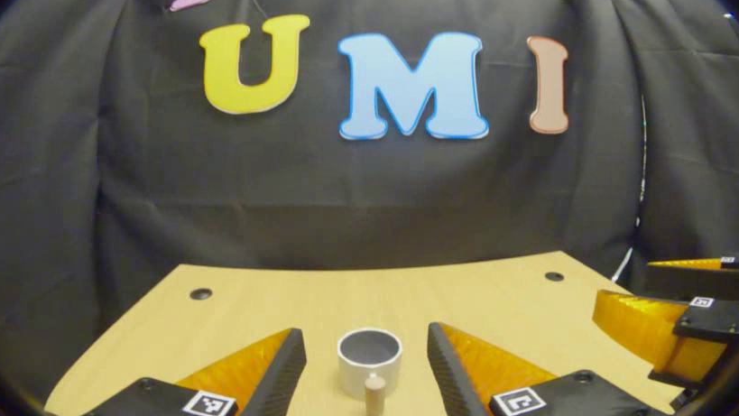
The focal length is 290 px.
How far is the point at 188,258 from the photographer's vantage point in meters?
0.623

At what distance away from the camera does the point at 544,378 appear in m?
0.077

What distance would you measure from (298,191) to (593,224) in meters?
0.792

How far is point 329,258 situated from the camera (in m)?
0.641

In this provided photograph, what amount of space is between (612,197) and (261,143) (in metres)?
0.934

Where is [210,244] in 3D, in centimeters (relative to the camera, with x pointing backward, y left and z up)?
(-61.9, 38.3, -10.2)

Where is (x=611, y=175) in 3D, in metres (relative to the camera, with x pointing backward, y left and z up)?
(-0.598, -0.683, 0.095)

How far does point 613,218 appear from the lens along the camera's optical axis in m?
0.625

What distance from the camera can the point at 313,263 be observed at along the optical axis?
0.641 meters

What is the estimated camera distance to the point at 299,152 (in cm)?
57.7

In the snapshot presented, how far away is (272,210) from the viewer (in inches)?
23.87

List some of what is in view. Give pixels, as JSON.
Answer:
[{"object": "small tan cap", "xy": [374, 395]}, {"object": "wooden desktop", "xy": [475, 300]}, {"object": "white cup", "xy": [369, 360]}]

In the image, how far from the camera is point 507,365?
9.3cm

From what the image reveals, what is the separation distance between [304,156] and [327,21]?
1.129ft

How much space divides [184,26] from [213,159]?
414mm
